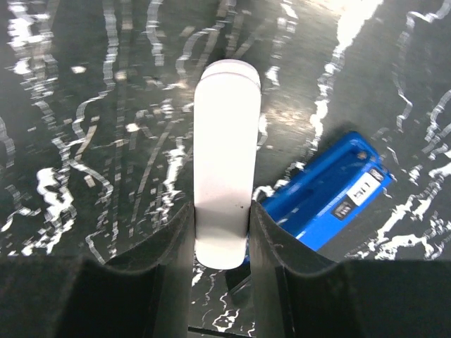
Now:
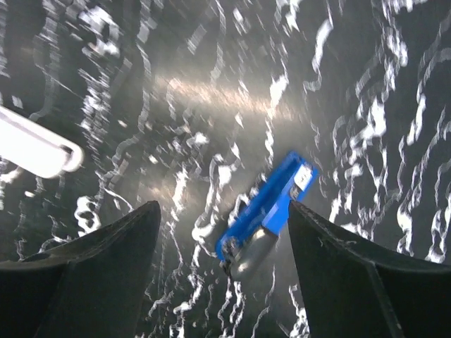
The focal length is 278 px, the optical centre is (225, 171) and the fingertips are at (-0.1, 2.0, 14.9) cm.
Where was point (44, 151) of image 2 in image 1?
out of view
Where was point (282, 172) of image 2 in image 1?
[332, 164]
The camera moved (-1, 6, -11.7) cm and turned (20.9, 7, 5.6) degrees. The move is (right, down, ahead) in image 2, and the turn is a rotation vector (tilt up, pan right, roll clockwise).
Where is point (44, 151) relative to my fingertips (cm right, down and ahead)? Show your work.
Same point in image 1: out of view, so can't triangulate
Depth by eye ≈ 24.0 cm
Right of the camera ≈ -15.9 cm
Down from the camera ≈ -1.8 cm
Offset = (right, down, depth) - fingertips = (-15.9, -1.8, 24.0) - (-0.1, 2.0, 14.9) = (-15.8, -3.8, 9.1) cm
Between the fingers? no
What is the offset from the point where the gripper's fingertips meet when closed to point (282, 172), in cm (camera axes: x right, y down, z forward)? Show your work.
Same point in image 1: (332, 164)
Lens distortion: small
Corrected for the turn = (332, 164) rotated by (-20.9, -7, -5.6) degrees = (303, 258)
Parallax in y = 258 - 172 = 86 px
Pixels from centre = 258 - 171 = 87 px
Depth = (focal length × move down - pixels from centre × move ahead) / parallax = (278 × 6 - 87 × (-11.7)) / 86 = (1668 - (-1017.9)) / 86 = 2685.9 / 86 = 31.2 cm
Right of the camera = (x - centre x) × depth / focal length = (282 - 225) × 31.2 / 278 = 6.4 cm
Down from the camera = (y - centre y) × depth / focal length = (172 - 171) × 31.2 / 278 = 0.1 cm
Offset = (right, down, depth) - fingertips = (6.4, 0.1, 31.2) - (-0.1, 2.0, 14.9) = (6.5, -1.9, 16.3) cm
Between the fingers? no
